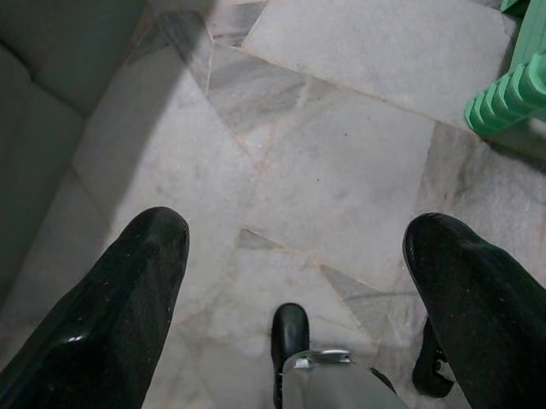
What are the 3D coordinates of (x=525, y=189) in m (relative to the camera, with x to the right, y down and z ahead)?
(0.512, -0.037, 0.700)

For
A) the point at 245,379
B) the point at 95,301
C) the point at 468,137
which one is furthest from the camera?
the point at 468,137

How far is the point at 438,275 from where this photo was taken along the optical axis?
3.38 inches

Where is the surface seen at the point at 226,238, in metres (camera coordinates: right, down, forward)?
(-0.091, 0.059, 0.667)

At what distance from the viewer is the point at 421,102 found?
28.09 inches

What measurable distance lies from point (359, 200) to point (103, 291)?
655mm

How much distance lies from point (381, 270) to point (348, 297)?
0.275 feet

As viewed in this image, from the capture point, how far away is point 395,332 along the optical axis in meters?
0.659

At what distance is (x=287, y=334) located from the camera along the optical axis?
621 millimetres

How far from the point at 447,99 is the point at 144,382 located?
0.795 metres

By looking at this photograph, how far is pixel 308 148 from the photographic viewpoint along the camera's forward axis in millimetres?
693

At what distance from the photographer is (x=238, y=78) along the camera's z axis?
704mm

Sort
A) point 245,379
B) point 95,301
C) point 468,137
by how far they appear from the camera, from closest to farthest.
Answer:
point 95,301 < point 245,379 < point 468,137

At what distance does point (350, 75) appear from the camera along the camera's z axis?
71.5cm

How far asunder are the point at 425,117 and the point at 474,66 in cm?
16.2

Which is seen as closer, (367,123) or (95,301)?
(95,301)

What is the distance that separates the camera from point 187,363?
2.095 ft

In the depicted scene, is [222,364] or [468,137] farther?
[468,137]

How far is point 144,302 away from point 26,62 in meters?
0.489

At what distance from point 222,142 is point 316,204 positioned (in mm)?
222

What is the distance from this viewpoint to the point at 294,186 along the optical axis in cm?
68.4

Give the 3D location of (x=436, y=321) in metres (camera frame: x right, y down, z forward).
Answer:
(0.041, 0.029, 0.087)
